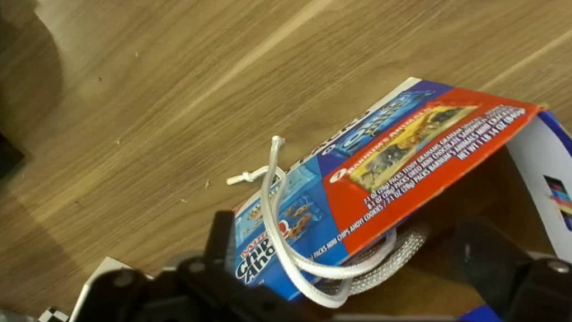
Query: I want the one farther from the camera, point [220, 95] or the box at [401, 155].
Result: Point [220, 95]
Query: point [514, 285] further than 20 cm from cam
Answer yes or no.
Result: No
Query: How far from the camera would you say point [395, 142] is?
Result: Around 28.2 cm
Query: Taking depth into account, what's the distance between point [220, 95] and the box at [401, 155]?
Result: Around 21.8 cm
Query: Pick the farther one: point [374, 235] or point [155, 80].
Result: Point [155, 80]
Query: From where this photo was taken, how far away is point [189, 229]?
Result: Around 46.4 cm
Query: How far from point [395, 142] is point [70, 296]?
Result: Around 43.7 cm
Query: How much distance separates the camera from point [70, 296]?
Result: Around 49.2 cm
